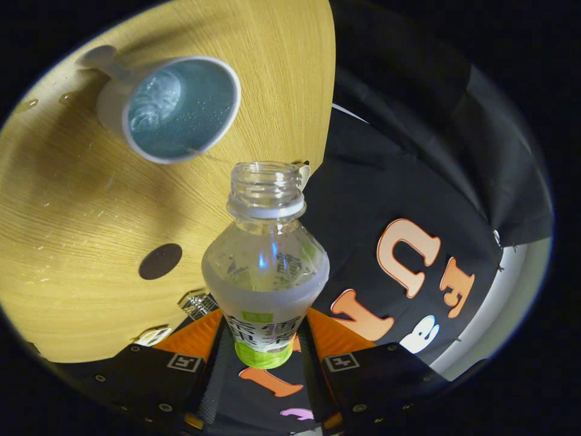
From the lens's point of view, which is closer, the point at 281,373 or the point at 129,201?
the point at 129,201

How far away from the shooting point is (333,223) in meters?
0.78

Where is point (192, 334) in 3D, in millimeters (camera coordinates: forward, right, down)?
(90, -57, 82)

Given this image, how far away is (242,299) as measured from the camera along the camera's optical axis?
2.95 inches

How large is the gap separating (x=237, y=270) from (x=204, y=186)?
304 millimetres

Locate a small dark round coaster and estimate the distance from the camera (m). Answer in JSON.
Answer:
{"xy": [160, 261], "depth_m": 0.350}

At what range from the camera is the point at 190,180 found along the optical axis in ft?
0.97

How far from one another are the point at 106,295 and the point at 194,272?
1.011 ft

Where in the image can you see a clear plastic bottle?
(265,266)

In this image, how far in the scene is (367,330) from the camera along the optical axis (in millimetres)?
600

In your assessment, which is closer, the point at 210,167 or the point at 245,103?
the point at 245,103

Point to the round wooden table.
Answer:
(73, 200)

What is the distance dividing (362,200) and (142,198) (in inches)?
31.33

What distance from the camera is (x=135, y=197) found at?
0.21m

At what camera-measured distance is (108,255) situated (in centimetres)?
21.1

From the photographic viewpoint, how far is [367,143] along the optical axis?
93.3 cm

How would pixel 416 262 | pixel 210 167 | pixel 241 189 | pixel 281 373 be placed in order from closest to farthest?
pixel 241 189 → pixel 210 167 → pixel 281 373 → pixel 416 262

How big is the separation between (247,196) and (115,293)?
0.43 meters

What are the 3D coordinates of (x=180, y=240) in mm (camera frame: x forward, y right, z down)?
(373, -232, 53)

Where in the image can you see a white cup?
[173,109]

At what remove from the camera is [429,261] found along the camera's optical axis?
70.8cm
